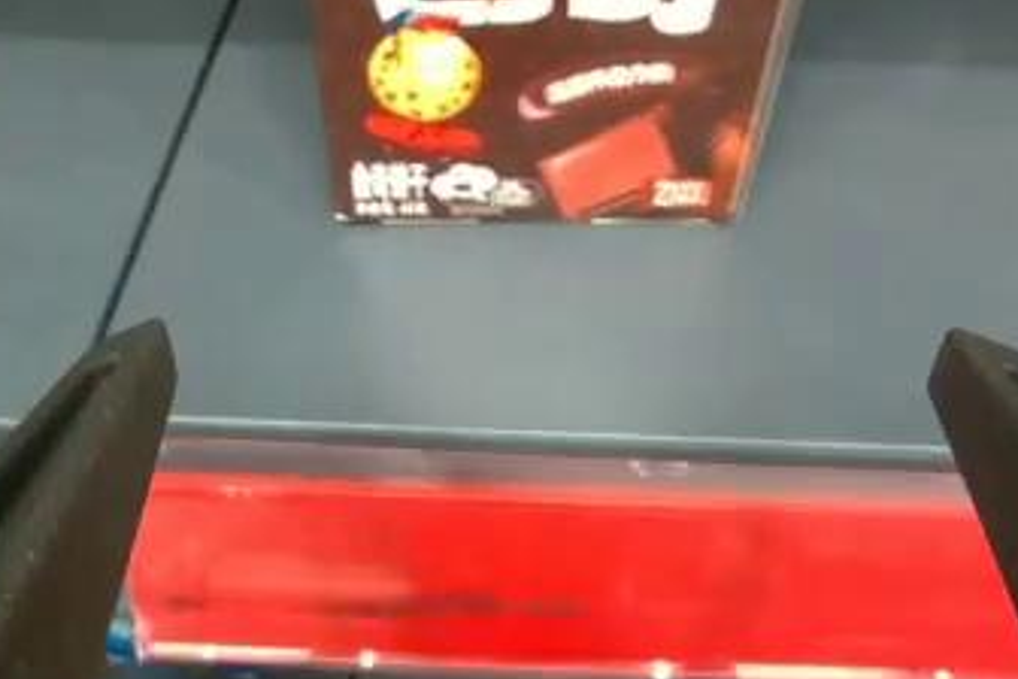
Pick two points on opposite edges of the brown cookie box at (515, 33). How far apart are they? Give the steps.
Actual span ≈ 8.9 cm
Endpoints: (316, 33), (789, 33)
Apparent span = 789 − 316 = 473 px
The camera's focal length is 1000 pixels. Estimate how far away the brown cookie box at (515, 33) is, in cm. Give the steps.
Depth = focal length × actual span ÷ apparent span = 1000 × 8.9 ÷ 473 = 18.8 cm
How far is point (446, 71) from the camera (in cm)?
19.1
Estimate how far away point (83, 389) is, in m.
0.104
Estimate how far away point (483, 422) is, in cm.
19.0
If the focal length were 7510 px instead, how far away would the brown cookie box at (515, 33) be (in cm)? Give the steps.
Depth = focal length × actual span ÷ apparent span = 7510 × 8.9 ÷ 473 = 141.3 cm
